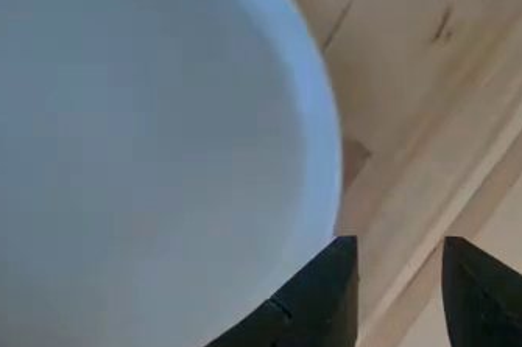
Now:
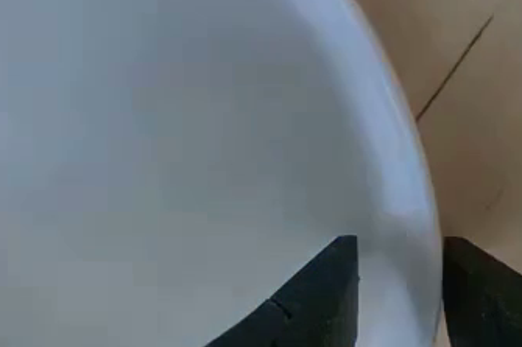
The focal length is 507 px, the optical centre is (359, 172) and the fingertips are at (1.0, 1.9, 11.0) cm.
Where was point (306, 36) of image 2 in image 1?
[257, 27]
